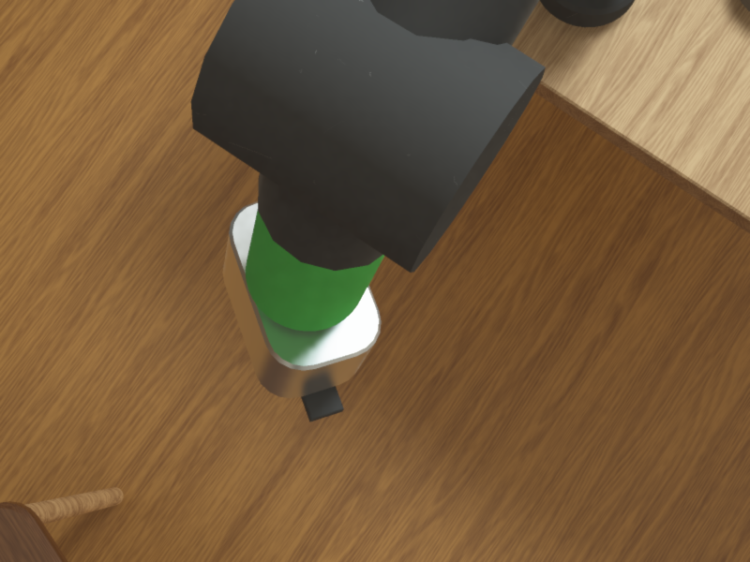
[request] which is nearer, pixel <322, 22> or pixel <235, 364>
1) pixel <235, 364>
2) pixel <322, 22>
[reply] 2
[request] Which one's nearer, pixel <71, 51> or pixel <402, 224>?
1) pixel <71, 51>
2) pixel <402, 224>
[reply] 2
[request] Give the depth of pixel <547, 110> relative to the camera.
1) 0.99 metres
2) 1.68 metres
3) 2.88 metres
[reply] 2
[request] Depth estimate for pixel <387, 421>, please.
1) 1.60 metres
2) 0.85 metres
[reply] 1
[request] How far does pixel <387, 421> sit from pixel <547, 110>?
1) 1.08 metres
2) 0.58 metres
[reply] 2
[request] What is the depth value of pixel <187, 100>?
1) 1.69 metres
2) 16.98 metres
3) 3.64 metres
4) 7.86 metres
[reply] 1
